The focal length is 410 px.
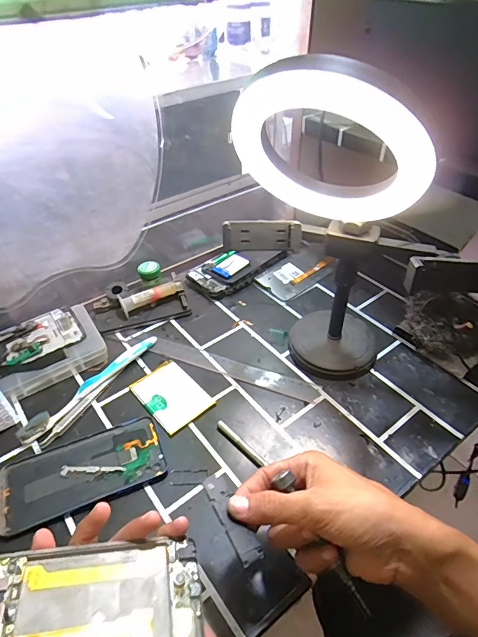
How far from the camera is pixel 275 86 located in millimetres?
272

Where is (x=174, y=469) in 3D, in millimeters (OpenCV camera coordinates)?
(-63, 148, 401)

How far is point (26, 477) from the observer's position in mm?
398

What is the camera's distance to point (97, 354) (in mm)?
503

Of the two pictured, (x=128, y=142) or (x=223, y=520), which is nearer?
(x=223, y=520)

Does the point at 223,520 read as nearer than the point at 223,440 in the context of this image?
Yes

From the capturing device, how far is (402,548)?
0.269 m

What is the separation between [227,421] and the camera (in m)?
0.440

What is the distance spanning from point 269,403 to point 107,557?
230 millimetres

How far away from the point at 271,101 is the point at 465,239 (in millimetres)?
506

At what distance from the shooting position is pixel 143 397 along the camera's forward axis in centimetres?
46.5

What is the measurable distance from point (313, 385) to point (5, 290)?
38.9 cm

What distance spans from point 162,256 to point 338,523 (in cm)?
50.4

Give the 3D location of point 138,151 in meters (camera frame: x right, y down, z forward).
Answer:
(-0.125, -0.208, 0.510)

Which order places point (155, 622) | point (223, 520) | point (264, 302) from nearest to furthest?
point (155, 622) → point (223, 520) → point (264, 302)

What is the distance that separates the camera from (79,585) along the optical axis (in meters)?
0.262

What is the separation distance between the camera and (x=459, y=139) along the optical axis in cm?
43.4

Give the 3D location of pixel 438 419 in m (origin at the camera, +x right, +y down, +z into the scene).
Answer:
(0.214, 0.108, 0.438)

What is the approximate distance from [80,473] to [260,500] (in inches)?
8.05

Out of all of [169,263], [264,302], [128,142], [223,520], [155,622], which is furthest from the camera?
[169,263]

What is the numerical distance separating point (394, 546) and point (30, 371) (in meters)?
0.409

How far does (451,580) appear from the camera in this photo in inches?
10.54

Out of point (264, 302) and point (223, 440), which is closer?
point (223, 440)
